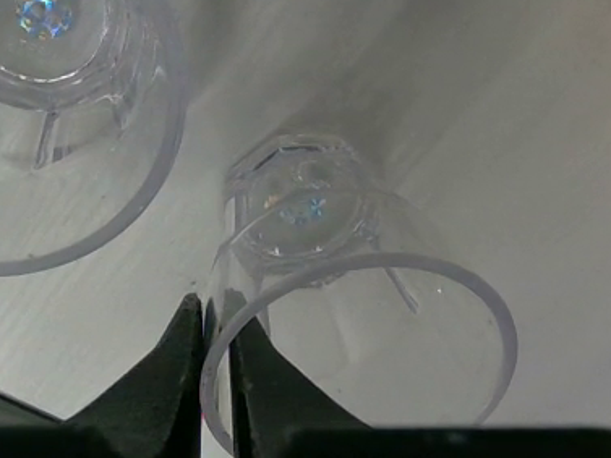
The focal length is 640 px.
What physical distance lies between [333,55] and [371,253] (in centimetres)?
5.8

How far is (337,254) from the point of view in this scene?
0.621 feet

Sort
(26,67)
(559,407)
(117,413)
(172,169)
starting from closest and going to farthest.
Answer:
(117,413)
(26,67)
(172,169)
(559,407)

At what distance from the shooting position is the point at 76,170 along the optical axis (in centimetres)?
16.8

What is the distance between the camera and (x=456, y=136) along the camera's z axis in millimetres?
189

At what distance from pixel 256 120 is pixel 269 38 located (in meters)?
0.023

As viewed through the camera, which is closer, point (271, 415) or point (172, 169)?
point (271, 415)

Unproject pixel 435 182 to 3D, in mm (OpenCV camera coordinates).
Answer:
(38, -14, 195)

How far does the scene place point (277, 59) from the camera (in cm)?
16.5

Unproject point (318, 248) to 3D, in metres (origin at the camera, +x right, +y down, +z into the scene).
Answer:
(0.003, 0.006, 0.187)

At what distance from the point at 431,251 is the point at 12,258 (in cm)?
12.8

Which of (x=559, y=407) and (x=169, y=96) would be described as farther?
(x=559, y=407)

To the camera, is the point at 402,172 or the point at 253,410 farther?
the point at 402,172

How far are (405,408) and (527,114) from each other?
4.10 inches

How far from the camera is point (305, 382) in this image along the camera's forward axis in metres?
0.094

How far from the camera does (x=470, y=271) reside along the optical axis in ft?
0.679

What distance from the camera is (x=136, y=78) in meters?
0.159

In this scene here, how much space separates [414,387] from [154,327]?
0.089m

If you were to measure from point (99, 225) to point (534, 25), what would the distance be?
13.2 cm

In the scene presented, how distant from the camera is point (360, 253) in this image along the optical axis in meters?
0.191

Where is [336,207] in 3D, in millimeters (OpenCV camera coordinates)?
(8, -6, 185)

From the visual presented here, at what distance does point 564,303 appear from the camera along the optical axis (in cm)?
23.2

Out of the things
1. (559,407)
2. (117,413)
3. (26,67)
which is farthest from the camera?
(559,407)
